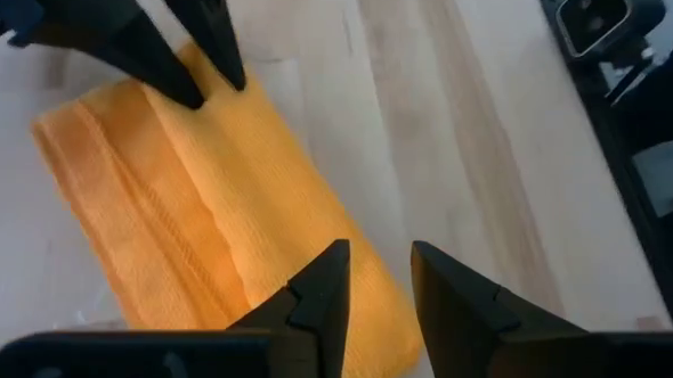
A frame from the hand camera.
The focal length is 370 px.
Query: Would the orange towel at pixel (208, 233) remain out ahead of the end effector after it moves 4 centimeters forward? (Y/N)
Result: Y
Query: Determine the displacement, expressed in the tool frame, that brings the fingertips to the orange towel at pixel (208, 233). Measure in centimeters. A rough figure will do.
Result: Move 8 centimeters to the left, 3 centimeters down and 7 centimeters forward.
